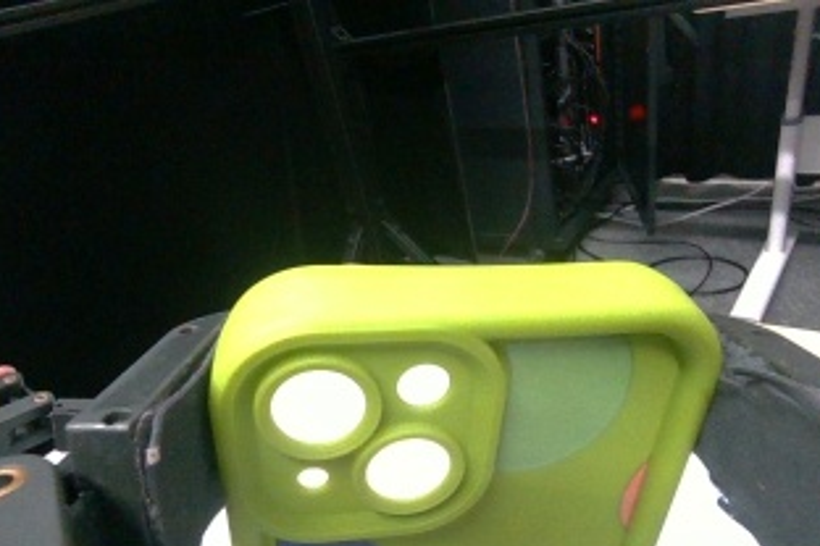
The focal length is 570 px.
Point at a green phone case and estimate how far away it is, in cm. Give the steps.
Location: (458, 405)
Edges: (216, 446), (689, 446)
Span in pixels = 689 - 216 = 473 px
Physical span ~ 6.9 cm
Depth = focal length * physical span / span in pixels = 570 * 6.9 / 473 = 8.3 cm
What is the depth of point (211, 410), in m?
0.08
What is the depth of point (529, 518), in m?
0.09
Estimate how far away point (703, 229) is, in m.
1.79
